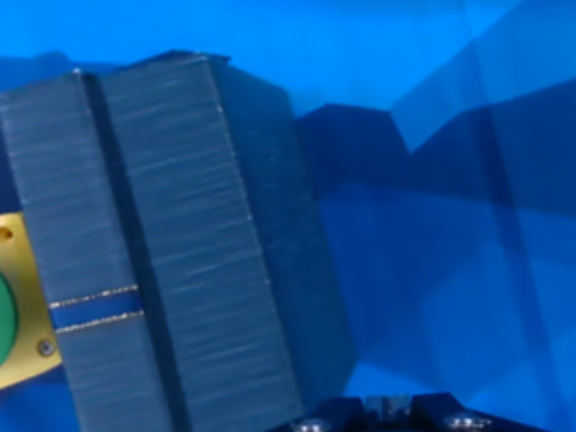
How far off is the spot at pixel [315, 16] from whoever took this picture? ~42.8 centimeters.
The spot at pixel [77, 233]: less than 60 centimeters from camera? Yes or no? Yes.
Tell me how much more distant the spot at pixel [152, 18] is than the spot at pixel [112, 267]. ~14.8 centimeters.
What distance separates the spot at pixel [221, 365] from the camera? ~30.1 centimeters.
